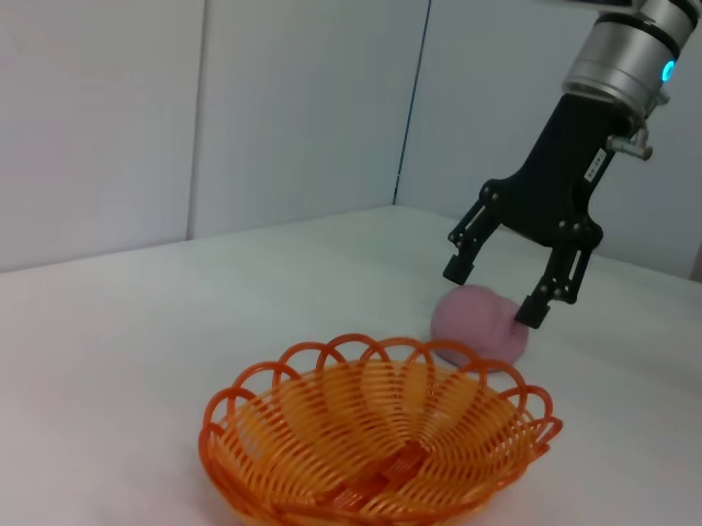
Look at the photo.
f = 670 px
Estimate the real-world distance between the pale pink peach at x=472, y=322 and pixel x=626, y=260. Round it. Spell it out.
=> Forty-eight centimetres
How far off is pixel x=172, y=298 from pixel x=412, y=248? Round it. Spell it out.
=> Thirty-three centimetres
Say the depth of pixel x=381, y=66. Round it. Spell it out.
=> Eighty-one centimetres
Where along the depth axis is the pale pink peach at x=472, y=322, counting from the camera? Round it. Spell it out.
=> Forty-five centimetres
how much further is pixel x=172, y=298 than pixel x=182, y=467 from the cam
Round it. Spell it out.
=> Eighteen centimetres
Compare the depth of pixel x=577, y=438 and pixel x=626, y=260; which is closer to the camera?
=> Pixel x=577, y=438
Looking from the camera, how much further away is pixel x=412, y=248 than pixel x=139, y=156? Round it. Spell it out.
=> Twenty-one centimetres
